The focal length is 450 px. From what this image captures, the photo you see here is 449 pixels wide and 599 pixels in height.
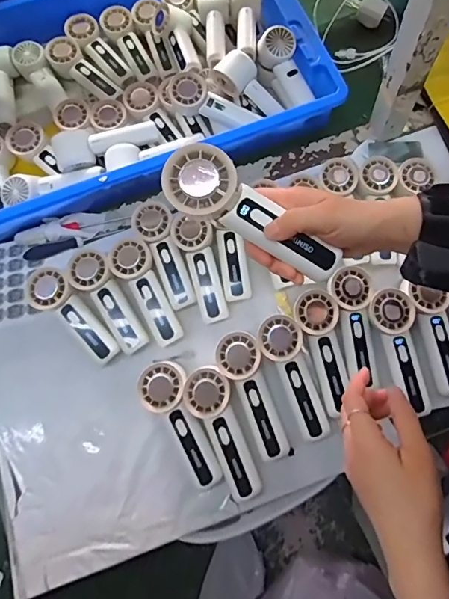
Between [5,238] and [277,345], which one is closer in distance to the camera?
[277,345]

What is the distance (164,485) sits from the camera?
2.134ft

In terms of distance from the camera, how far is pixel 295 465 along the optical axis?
65.0cm

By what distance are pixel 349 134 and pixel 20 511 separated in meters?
0.701

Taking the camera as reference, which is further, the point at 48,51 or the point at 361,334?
the point at 48,51

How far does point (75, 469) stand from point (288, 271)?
0.437m

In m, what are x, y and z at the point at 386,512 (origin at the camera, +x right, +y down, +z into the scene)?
(0.124, 0.149, 0.383)

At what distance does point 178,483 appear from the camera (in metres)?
0.648

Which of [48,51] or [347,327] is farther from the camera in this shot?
[48,51]

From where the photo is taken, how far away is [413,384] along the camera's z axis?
0.618m

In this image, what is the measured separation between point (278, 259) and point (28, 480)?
49.1cm

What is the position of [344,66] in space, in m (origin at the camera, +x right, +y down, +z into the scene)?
(0.221, -0.427, 0.742)

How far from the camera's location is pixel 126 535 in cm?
65.9

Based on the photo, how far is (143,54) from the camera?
76.1 centimetres

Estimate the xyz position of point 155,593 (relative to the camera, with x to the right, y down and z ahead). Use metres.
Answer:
(-0.158, 0.689, 1.381)

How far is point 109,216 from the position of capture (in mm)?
726

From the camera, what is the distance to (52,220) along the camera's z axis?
71.5 cm

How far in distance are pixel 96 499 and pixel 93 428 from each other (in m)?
0.079

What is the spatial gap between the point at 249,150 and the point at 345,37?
34.6cm

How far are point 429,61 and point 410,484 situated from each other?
46.8cm

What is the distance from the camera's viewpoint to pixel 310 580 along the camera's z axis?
1.196 m
